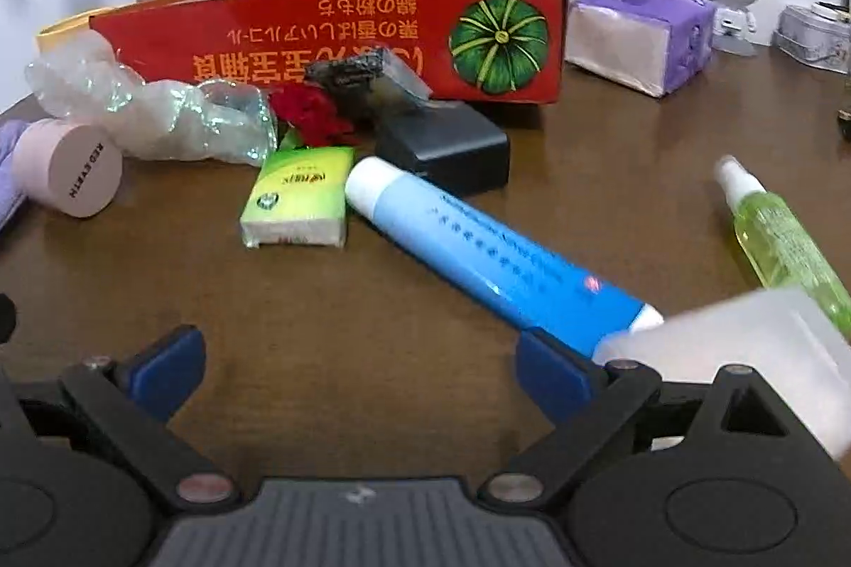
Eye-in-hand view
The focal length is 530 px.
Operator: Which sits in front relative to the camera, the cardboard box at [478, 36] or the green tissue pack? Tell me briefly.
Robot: The green tissue pack, by the look of it.
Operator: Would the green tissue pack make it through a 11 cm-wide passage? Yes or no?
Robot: yes
